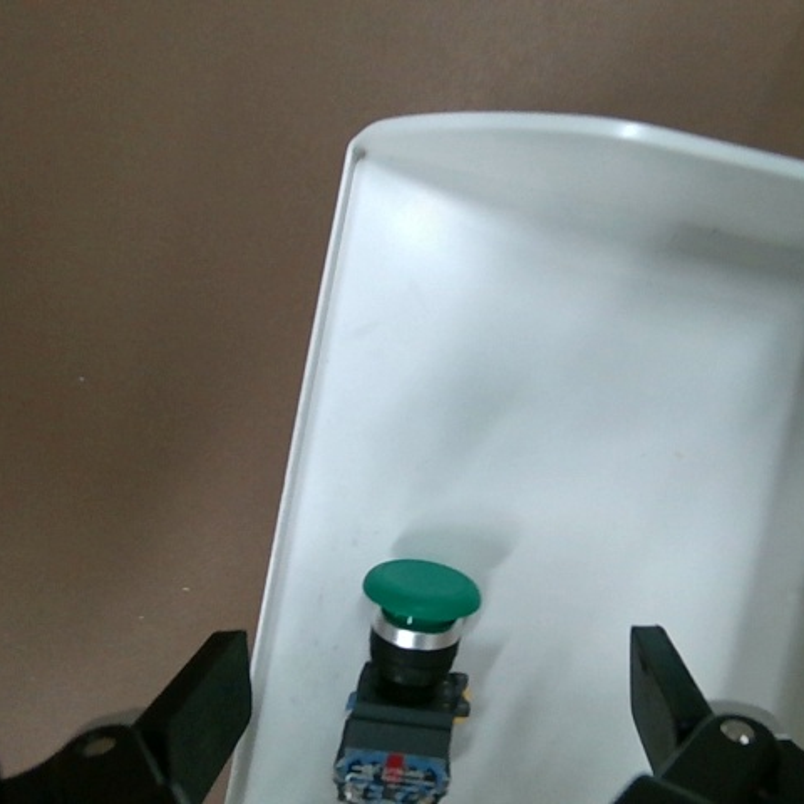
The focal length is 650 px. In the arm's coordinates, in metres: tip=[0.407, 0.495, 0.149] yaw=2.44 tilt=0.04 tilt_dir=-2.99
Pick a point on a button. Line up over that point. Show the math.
Button: at (414, 672)
Spot straight below the gripper: (443, 584)
Gap right in the picture ~ -0.009 m
Gap up in the picture ~ -0.026 m
Picture right, in the arm's axes = (cos(yaw), sin(yaw)) = (cos(2.44), sin(2.44)) = (-0.764, 0.645)
Picture up, in the arm's axes = (-sin(yaw), cos(yaw)) = (-0.645, -0.764)
Move = gap right * picture right + gap up * picture up = -0.009 * (-0.764, 0.645) + (-0.026) * (-0.645, -0.764) = (0.024, 0.014) m
Target = tip + move = (0.407, 0.495) + (0.024, 0.014) = (0.431, 0.509) m
Distance to move = sqrt(0.024**2 + 0.014**2) = 0.028 m
Lined up to begin with (within 0.02 m)? 0.028 >= 0.02, so no
